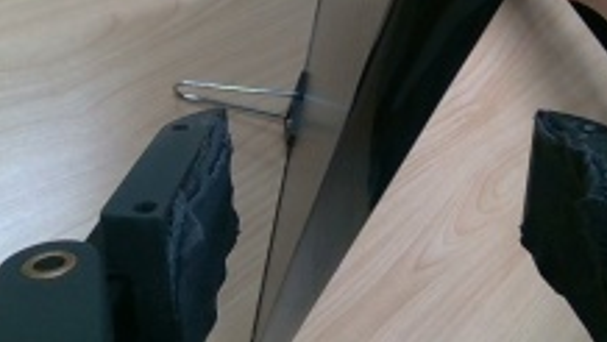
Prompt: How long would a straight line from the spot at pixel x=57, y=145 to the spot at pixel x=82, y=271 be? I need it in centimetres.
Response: 25.9cm

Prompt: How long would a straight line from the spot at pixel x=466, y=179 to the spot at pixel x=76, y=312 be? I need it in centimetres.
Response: 38.9cm

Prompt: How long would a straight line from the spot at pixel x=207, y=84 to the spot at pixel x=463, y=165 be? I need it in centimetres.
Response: 19.1cm

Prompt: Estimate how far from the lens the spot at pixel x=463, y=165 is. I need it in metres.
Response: 0.429m

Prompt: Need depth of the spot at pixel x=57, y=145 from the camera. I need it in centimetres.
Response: 30.6cm

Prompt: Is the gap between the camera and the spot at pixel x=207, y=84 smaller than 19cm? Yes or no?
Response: No

